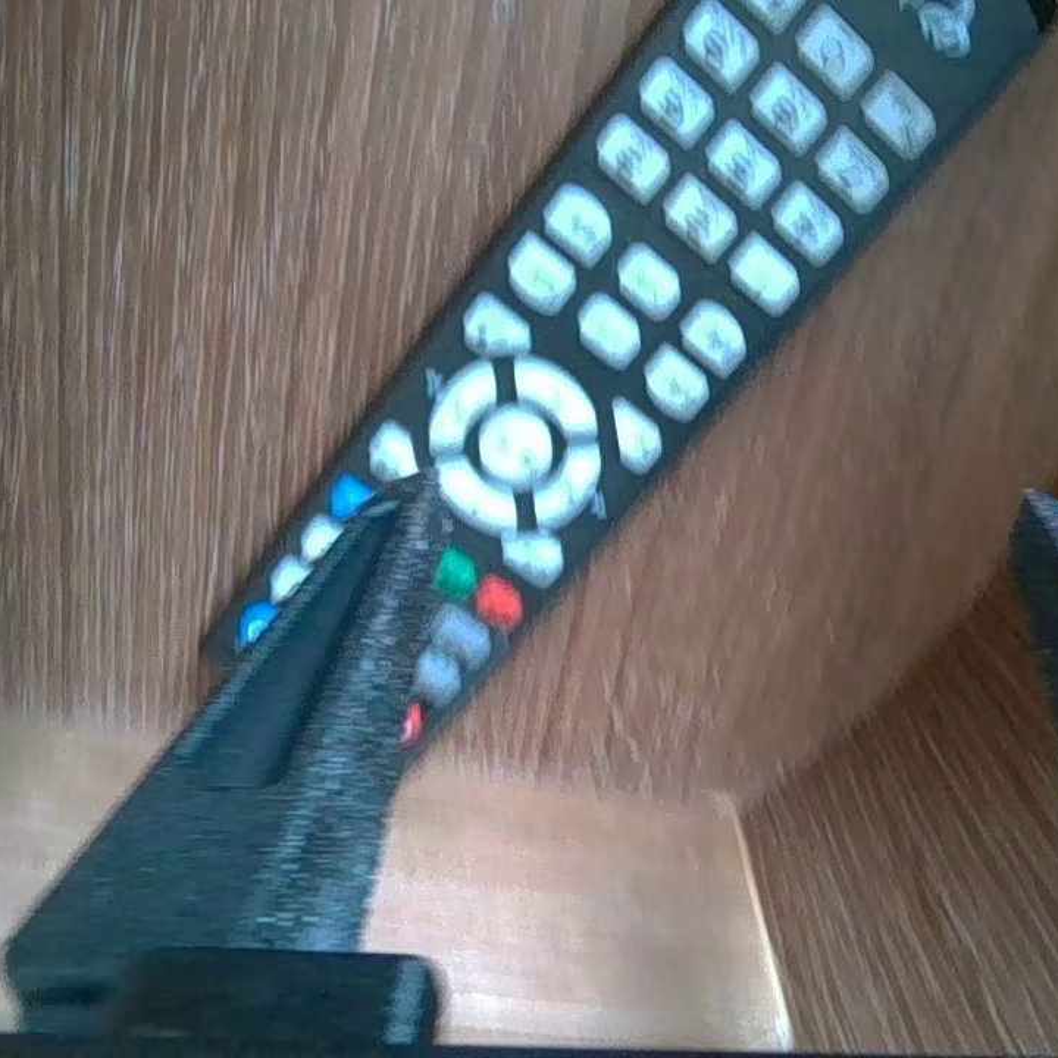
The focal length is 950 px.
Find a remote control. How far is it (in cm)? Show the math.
Location: (781, 112)
Edge pixels: (507, 222), (720, 405)
Span in the image = √((720 - 507)² + (405 - 222)²) = 281 px
Real span ≈ 4.7 cm
Distance = focal length · real span / span in the image = 950 · 4.7 / 281 = 15.9 cm
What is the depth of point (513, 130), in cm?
16.9
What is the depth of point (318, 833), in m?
0.08
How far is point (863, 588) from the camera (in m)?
0.21
